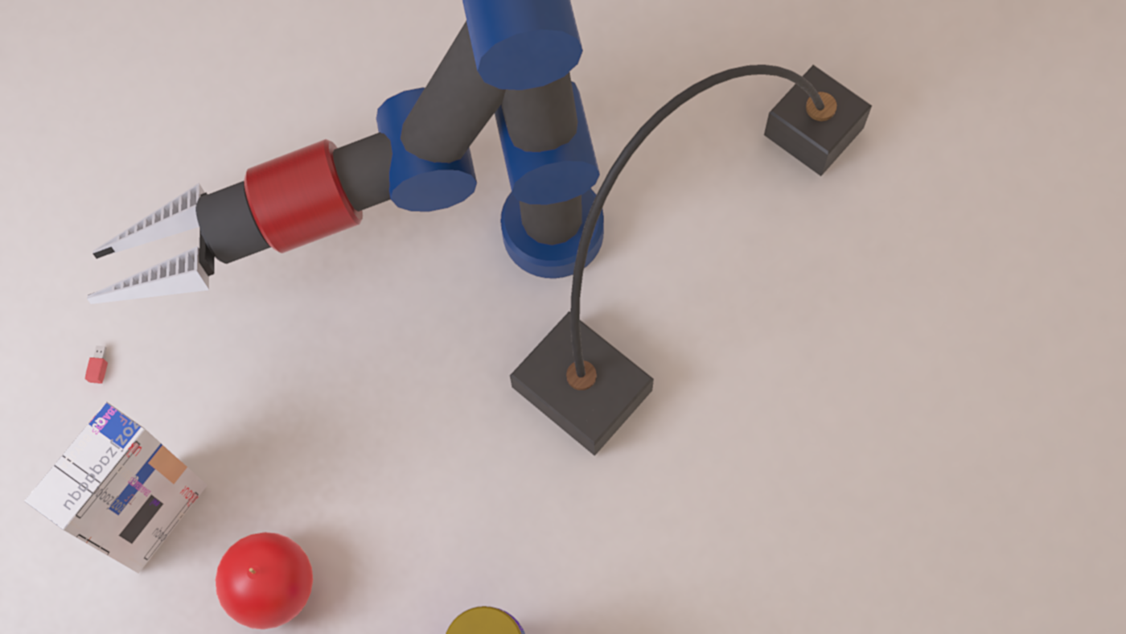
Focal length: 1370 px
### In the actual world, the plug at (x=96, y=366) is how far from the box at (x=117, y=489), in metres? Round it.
0.2 m

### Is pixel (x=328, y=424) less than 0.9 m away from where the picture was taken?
Nope

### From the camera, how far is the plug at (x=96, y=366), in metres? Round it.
1.2 m

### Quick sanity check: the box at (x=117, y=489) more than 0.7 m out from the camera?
Yep

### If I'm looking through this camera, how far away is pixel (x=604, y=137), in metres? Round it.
1.3 m

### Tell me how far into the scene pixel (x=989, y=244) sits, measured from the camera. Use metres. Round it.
1.2 m

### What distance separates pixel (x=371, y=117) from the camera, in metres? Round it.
1.3 m

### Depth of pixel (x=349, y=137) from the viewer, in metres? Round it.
1.3 m

